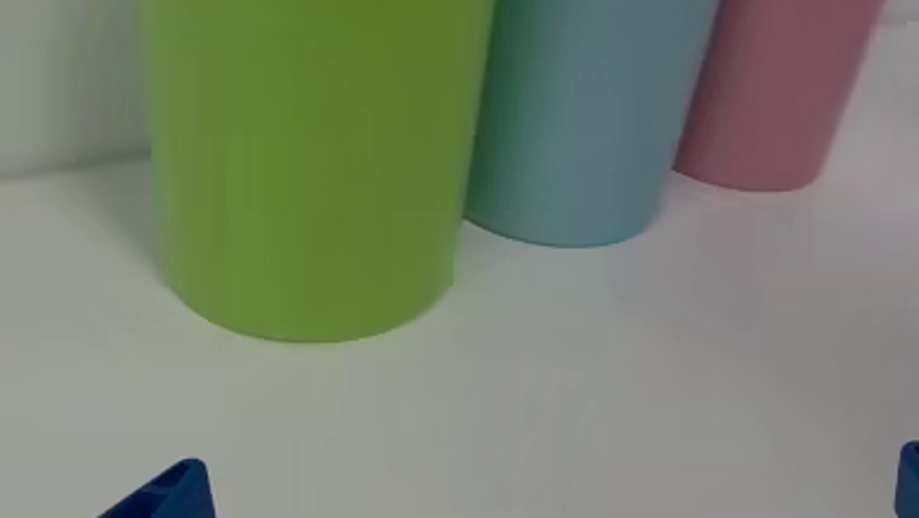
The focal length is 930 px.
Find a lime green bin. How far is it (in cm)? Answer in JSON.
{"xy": [317, 17], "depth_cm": 34.0}
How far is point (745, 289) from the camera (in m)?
0.538
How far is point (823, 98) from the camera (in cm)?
62.3
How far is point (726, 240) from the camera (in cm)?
58.6
